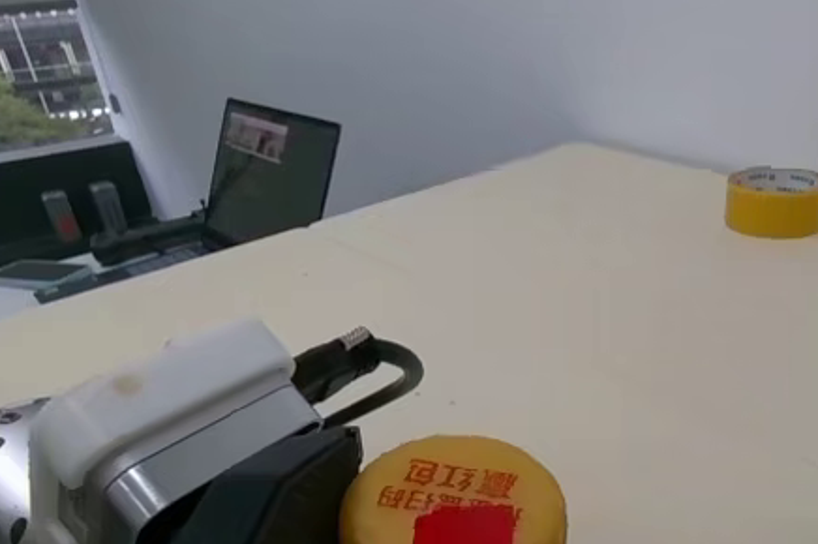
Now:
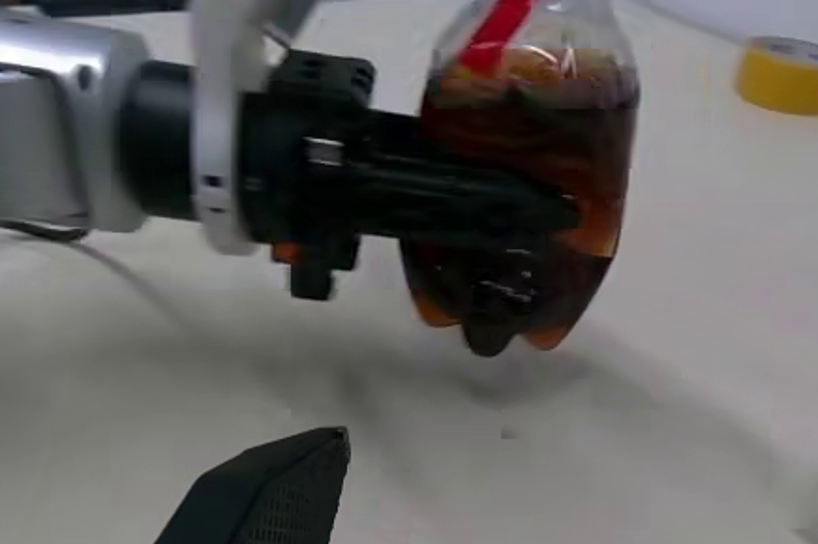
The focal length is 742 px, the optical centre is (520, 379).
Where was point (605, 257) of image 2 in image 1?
moved
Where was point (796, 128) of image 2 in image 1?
[793, 251]
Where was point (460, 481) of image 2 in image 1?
out of view
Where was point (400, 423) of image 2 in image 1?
out of view
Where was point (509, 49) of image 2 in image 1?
moved
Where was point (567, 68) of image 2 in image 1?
moved
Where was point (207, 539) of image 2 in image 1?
on the gripper
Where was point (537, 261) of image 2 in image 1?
moved
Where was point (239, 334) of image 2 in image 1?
out of view
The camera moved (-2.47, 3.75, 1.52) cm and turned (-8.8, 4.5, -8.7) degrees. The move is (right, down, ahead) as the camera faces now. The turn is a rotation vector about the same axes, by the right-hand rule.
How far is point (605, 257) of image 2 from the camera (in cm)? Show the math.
Same point in image 1: it moved, so can't triangulate
Depth ≈ 26.4 cm
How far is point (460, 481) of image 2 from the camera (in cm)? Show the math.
Same point in image 1: out of view, so can't triangulate
Depth ≈ 27.0 cm
